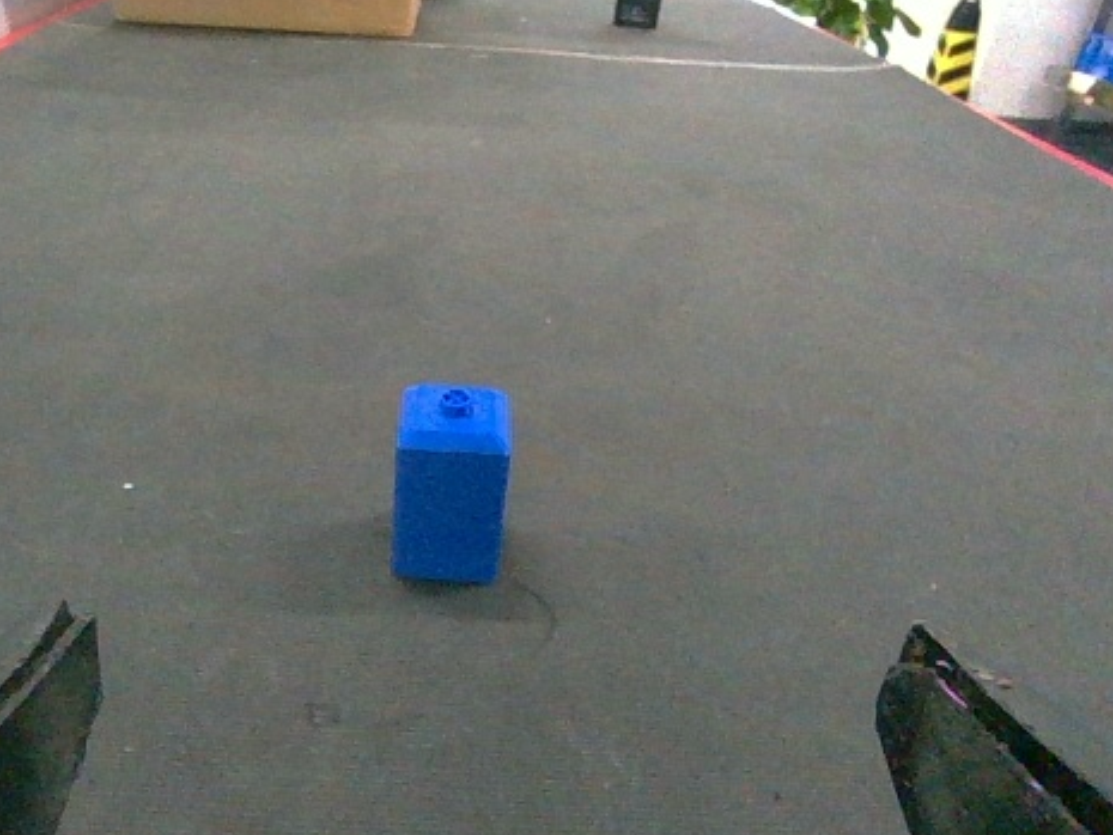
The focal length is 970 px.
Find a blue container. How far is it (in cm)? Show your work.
Location: (453, 429)
Opposite edges: (443, 579), (458, 386)
Span in the image = √((458 - 443)² + (579 - 386)²) = 194 px
Physical span ≈ 8.2 cm
Depth = focal length · physical span / span in the image = 970 · 8.2 / 194 = 41.0 cm
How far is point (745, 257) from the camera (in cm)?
75.6
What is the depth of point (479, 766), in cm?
33.3
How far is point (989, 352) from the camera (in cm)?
62.8
